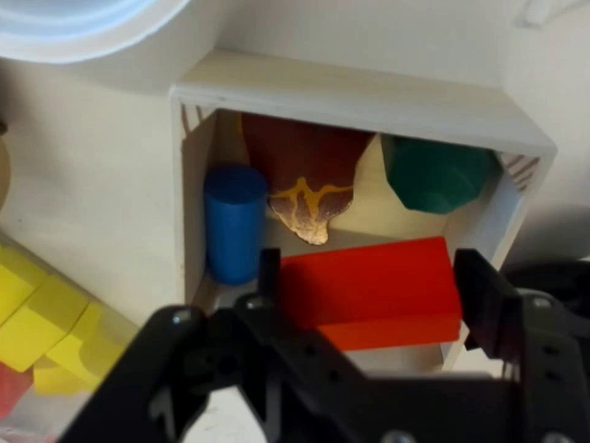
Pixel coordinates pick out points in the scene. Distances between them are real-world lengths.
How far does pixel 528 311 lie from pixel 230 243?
12.9cm

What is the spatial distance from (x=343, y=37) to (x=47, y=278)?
0.219 m

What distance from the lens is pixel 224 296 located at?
0.230 m

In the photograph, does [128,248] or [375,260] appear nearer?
[375,260]

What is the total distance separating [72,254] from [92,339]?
0.053 meters

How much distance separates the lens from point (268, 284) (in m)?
0.134

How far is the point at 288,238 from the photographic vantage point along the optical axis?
248 millimetres

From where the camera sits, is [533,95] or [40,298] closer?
[533,95]

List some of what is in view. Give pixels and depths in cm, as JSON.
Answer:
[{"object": "red block", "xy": [372, 307], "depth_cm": 14.9}, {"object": "blue cylinder", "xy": [236, 230], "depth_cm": 20.4}, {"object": "pale wooden box", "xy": [359, 101], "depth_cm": 16.4}, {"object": "dark green faceted block", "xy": [436, 175], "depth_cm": 18.1}]

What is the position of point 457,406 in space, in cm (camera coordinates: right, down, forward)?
(3.1, 3.6, 8.8)

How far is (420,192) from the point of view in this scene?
185mm

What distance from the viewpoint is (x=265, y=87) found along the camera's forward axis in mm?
161

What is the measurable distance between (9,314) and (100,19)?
0.200 meters

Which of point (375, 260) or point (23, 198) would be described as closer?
point (375, 260)

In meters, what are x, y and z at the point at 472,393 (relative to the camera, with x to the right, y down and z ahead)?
(0.036, 0.035, 0.092)

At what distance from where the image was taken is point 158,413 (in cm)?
8.6

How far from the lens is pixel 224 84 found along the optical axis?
15.5cm

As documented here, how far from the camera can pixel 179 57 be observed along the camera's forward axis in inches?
7.97
